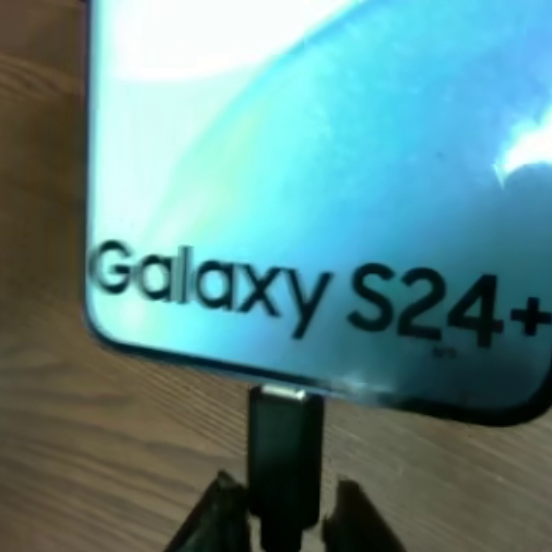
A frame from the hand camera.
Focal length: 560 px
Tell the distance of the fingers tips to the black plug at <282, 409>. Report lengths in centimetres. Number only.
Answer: 2.2
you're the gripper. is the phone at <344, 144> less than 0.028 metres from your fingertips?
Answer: No
